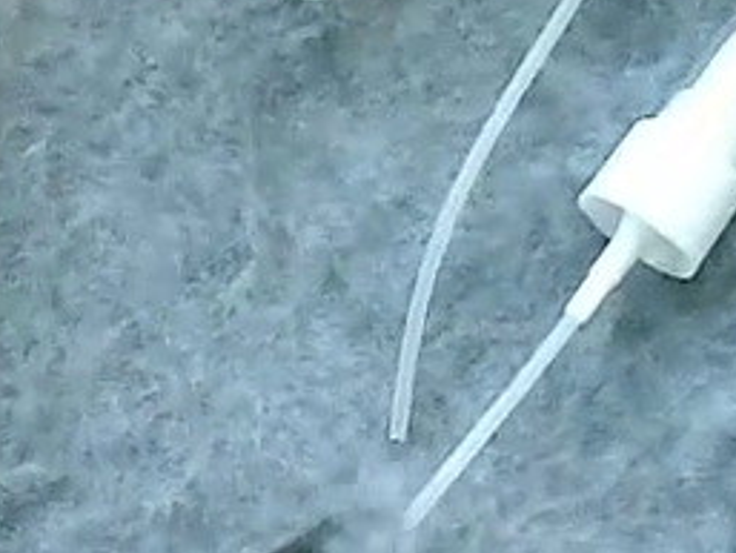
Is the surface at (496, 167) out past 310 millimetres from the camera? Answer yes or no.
no
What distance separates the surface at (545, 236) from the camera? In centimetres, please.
22.6
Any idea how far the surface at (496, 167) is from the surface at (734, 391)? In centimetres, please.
5.7
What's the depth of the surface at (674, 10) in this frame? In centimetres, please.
22.5
